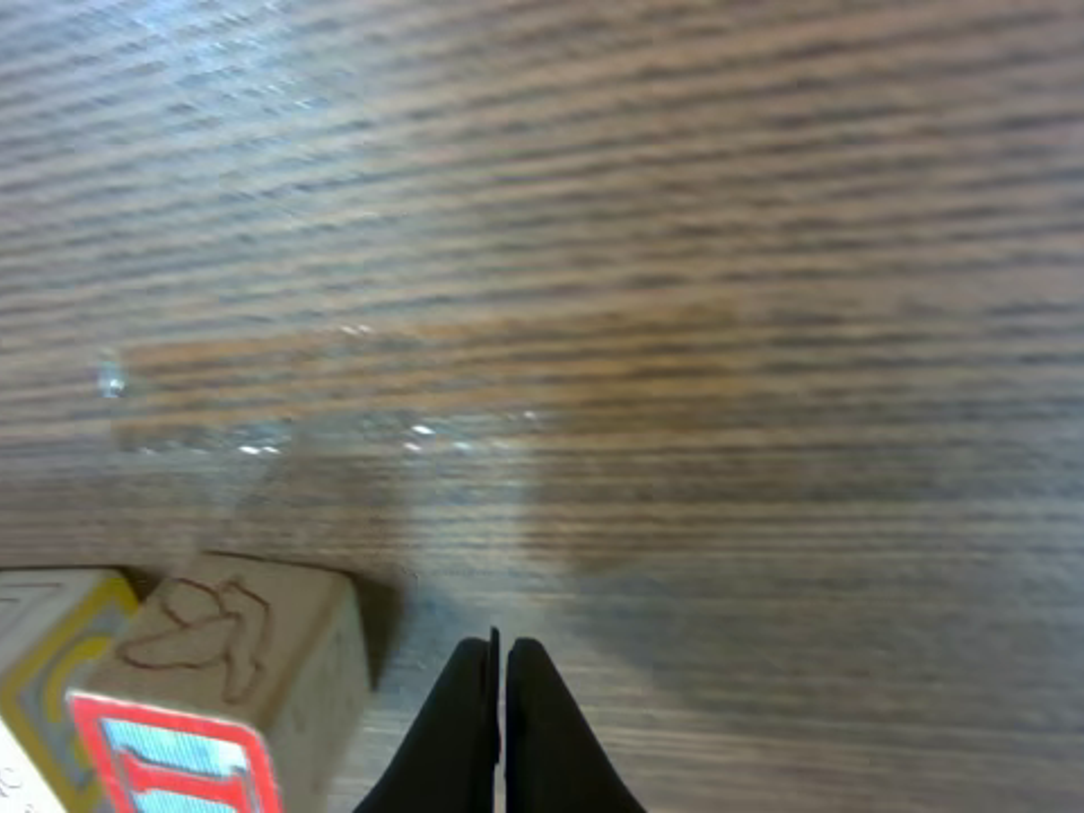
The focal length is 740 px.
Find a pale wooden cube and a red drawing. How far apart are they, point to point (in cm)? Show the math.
Pale wooden cube: at (220, 703), depth: about 9.2 cm
Red drawing: at (220, 613), depth: about 10.7 cm
Offset across the image: about 0.9 cm
Depth offset = 10.7 - 9.2 = 1.5 cm
Total distance = sqrt(offset across the image^2 + depth offset^2) = sqrt(0.9^2 + 1.5^2) = 1.7 cm
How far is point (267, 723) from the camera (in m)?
0.091
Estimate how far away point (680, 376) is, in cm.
8.8
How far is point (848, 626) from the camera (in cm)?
9.9
